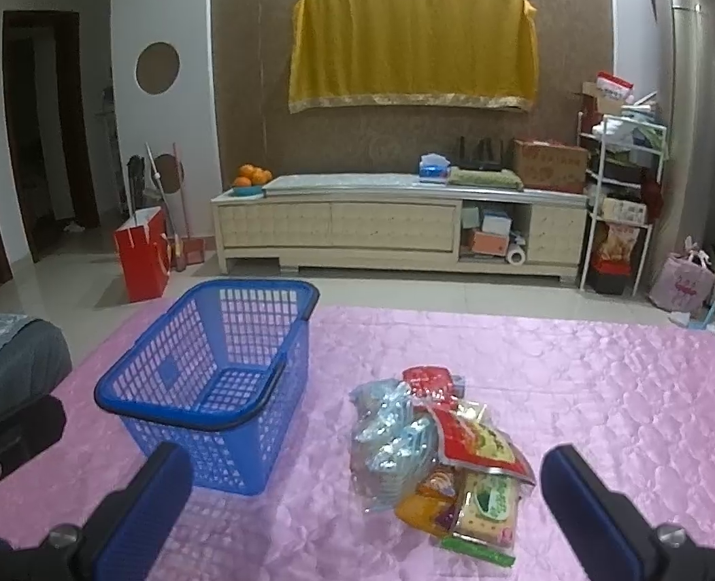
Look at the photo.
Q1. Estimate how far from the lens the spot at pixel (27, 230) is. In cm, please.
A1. 240.0 cm

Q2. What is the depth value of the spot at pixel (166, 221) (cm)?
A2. 214.2 cm

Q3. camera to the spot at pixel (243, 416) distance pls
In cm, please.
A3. 29.9 cm

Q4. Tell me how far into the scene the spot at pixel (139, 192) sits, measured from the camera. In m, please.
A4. 2.076 m

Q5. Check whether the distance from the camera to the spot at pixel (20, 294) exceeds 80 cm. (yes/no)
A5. Yes

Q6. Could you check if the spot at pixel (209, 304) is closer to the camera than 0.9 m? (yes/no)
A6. Yes

